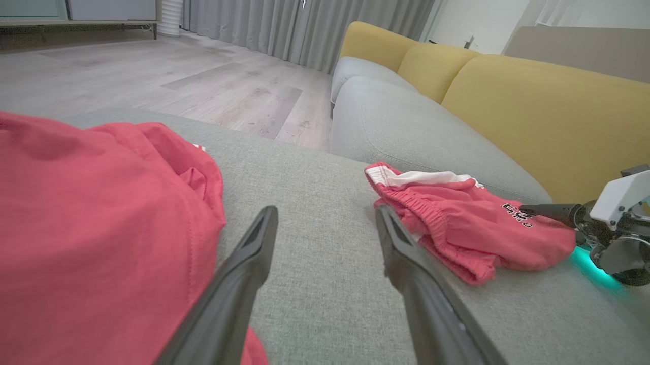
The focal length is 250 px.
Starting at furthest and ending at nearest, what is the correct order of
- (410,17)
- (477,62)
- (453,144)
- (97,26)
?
(410,17)
(97,26)
(477,62)
(453,144)

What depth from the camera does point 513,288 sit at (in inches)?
8.41

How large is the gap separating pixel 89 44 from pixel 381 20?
2.85m

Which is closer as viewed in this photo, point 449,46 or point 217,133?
point 217,133

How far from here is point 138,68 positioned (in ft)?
4.83

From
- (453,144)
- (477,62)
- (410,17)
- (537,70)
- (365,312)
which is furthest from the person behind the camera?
(410,17)

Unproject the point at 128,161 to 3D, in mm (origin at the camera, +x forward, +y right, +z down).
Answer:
(146, -118, -20)

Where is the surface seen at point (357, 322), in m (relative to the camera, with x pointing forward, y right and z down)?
(0.153, 0.020, 0.079)

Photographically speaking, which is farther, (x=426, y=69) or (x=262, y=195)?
(x=426, y=69)

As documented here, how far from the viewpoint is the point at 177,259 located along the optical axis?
121 millimetres

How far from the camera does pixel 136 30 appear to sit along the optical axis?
7.658 feet

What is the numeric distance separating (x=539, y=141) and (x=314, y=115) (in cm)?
122.1

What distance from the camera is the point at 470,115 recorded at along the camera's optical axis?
116.2 cm

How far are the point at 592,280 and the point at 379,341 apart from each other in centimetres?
28.8

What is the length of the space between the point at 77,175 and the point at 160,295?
0.07m

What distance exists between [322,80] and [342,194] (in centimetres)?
279.7

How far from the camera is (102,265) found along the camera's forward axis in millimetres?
95

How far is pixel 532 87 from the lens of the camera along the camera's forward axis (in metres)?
0.86

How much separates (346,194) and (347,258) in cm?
9.1

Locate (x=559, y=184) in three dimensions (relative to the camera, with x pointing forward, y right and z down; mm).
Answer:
(670, 655, -27)

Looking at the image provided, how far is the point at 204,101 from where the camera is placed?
4.408 ft

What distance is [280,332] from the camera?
136 mm
